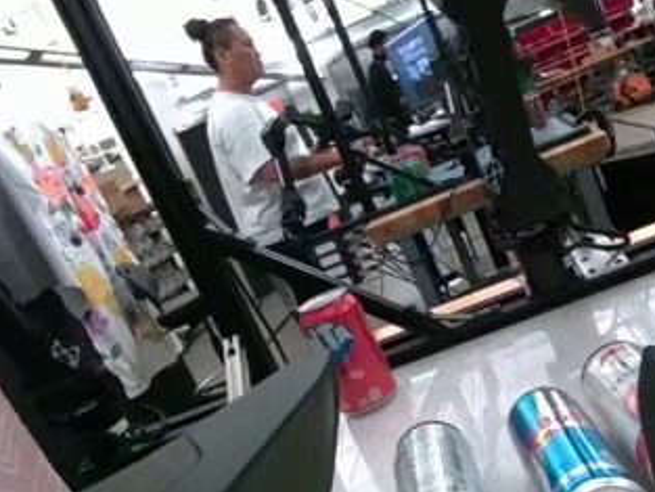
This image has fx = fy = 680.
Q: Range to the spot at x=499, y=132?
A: 64.0 cm
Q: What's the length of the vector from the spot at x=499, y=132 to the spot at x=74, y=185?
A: 349.5 cm
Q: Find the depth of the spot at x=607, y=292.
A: 70.0 cm
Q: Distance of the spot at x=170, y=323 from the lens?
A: 374.6 cm
